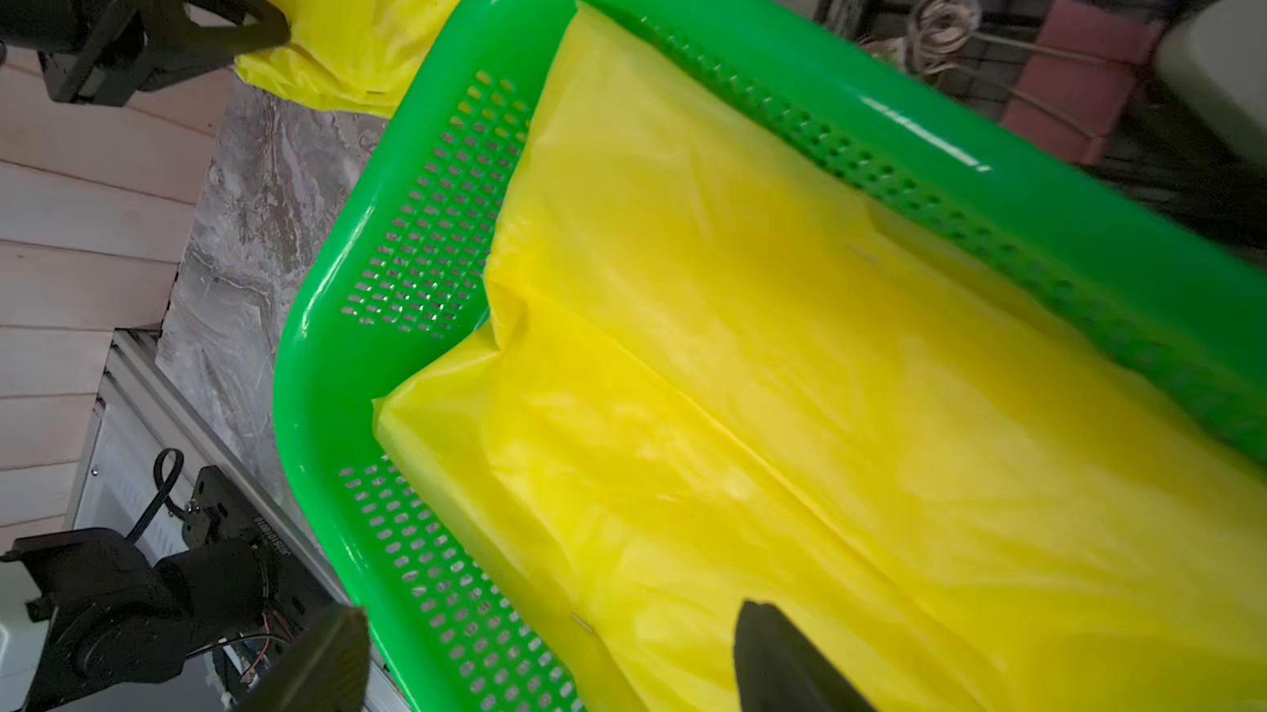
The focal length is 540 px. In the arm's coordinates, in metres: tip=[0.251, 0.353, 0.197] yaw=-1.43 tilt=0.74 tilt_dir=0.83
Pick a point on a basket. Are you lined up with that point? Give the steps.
Basket: at (315, 349)
Going straight down, the gripper lands at: (737, 497)
Gap right in the image ≈ -0.182 m
Gap up in the image ≈ 0.052 m
Image right, in the arm's axes = (cos(yaw), sin(yaw)) = (cos(-1.43), sin(-1.43)) = (0.140, -0.990)
Image up, in the arm's axes = (-sin(yaw), cos(yaw)) = (0.990, 0.140)
Move = gap right × image right + gap up × image up = -0.182 × (0.140, -0.990) + 0.052 × (0.990, 0.140) = (0.026, 0.187) m
Goal = tip + move = (0.251, 0.353) + (0.026, 0.187) = (0.277, 0.540) m
Distance to move = √(0.026² + 0.187²) = 0.189 m
Lined up (within 0.02 m)? 0.189 ≥ 0.02, so no
